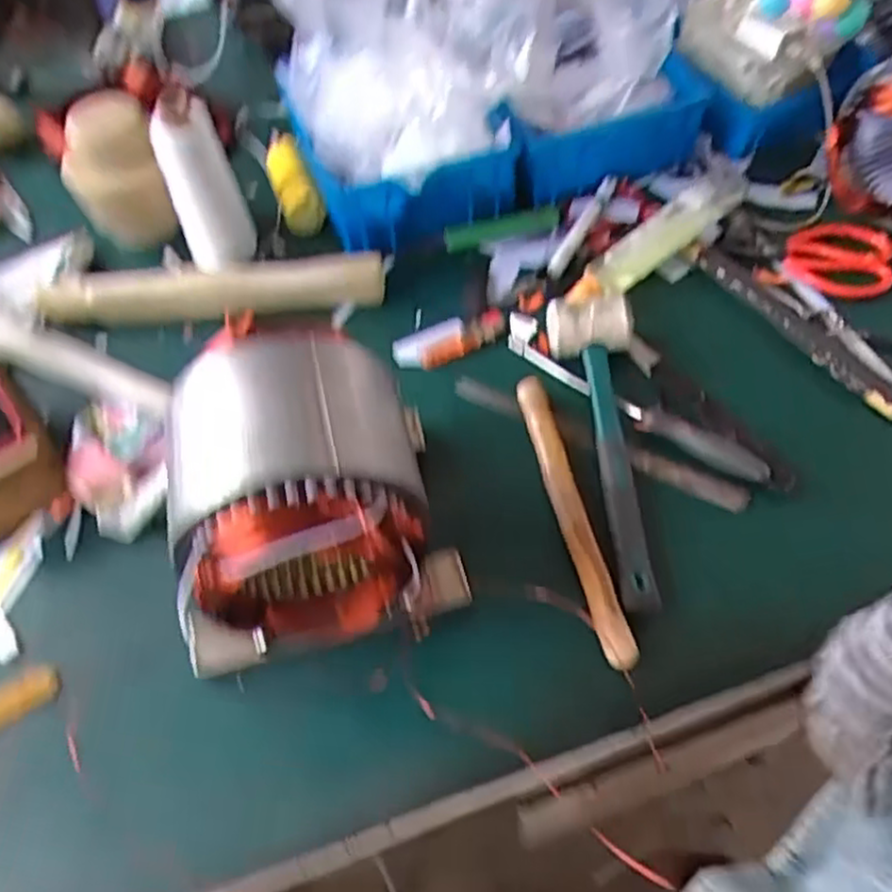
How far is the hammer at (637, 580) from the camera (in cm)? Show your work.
Edges: (588, 298), (631, 613)
True size across the view ≈ 25.9 cm
Size in pixels = √((631 − 588)² + (613 − 298)²) = 318 px
Focal length ≈ 750 px
Distance = focal length × true size / size in pixels = 750 × 25.9 / 318 = 61.1 cm
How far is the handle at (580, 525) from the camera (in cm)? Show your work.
Edges: (523, 378), (627, 672)
True size across the view ≈ 24.1 cm
Size in pixels = √((627 − 523)² + (672 − 378)²) = 312 px
Distance = focal length × true size / size in pixels = 750 × 24.1 / 312 = 57.9 cm
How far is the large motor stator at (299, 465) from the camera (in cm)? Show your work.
Edges: (297, 330), (297, 636)
True size across the view ≈ 19.2 cm
Size in pixels = 636 − 330 = 306 px
Distance = focal length × true size / size in pixels = 750 × 19.2 / 306 = 47.1 cm
